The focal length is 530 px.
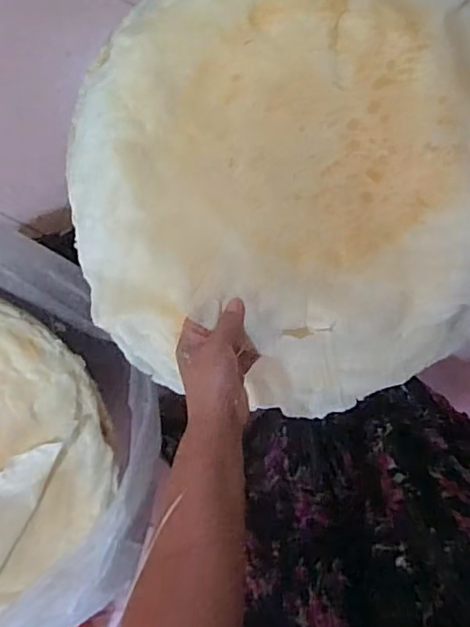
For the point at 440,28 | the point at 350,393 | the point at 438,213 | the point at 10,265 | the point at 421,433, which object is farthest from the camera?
the point at 421,433

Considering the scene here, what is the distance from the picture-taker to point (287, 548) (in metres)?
0.781

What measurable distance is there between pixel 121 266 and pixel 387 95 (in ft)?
1.174

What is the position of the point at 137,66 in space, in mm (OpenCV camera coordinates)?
(-106, -264, 543)

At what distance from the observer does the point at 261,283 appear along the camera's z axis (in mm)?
582

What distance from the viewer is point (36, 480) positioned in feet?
2.288

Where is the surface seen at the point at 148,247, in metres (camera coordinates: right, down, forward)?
(-0.091, -0.075, 0.589)

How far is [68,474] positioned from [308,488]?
34.6 cm

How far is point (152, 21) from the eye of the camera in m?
0.518

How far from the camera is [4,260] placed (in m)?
0.712

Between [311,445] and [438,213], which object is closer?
[438,213]

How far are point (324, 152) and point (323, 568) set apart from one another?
49.4 cm

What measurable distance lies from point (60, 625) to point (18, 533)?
0.113 metres

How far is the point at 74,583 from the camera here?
0.681 metres

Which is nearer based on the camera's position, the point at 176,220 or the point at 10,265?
the point at 176,220

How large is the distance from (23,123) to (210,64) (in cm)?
69.9

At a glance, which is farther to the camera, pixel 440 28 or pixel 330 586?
pixel 330 586

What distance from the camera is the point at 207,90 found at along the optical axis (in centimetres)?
55.2

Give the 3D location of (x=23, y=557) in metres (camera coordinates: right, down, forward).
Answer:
(-0.240, 0.270, 0.746)

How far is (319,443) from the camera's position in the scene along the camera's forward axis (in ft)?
3.025

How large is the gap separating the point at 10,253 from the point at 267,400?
0.371 m

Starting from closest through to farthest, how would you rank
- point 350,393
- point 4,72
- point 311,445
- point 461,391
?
point 350,393
point 311,445
point 4,72
point 461,391

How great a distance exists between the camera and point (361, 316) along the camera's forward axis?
0.591 metres
